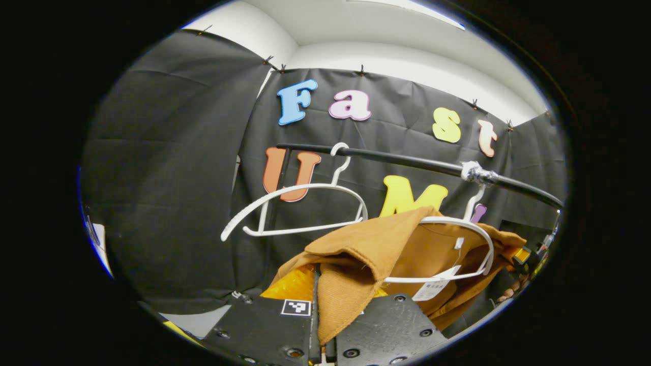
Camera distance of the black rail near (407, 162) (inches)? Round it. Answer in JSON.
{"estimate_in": 8}
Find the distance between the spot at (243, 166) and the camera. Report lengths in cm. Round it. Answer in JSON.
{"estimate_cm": 83}
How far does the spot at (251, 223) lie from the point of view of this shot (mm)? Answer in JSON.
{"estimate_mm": 812}
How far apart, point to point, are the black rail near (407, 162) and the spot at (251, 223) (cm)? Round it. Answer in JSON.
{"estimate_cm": 85}
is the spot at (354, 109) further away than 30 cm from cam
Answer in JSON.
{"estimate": true}
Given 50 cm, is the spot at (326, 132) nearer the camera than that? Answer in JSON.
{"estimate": false}
